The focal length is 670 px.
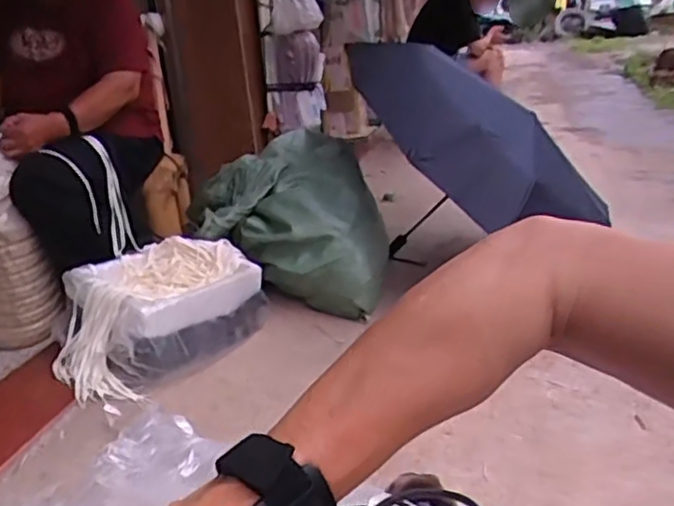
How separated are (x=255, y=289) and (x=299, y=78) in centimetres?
85.7

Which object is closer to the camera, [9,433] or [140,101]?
[9,433]

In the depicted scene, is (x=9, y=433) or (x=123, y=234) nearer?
(x=9, y=433)

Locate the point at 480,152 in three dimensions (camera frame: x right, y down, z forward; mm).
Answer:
(330, -231, 1544)

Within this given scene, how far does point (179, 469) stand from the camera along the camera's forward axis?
1.060 metres

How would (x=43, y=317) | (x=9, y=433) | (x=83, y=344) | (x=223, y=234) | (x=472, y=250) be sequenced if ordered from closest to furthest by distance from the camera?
(x=472, y=250), (x=9, y=433), (x=83, y=344), (x=43, y=317), (x=223, y=234)

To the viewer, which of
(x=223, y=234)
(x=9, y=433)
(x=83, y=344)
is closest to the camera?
(x=9, y=433)

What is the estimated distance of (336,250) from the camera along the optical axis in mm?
1562

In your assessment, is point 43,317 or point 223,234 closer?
point 43,317

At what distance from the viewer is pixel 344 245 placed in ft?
5.165

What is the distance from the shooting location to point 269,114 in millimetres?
2049

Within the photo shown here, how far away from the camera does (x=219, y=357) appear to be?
140.0 centimetres

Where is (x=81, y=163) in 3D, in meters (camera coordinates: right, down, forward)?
(-0.547, -0.193, 1.435)

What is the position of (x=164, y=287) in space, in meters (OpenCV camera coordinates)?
(-0.371, 0.075, 1.440)

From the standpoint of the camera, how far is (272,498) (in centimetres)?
27.7

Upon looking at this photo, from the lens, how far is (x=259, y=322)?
151.7cm

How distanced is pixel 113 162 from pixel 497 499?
106.5 centimetres

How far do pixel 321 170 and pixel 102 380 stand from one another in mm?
727

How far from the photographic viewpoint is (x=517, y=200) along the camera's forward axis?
1.668 meters

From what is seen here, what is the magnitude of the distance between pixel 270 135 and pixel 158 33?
0.475 m

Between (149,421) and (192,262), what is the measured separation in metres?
0.444

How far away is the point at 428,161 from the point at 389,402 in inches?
48.45

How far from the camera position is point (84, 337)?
51.94 inches
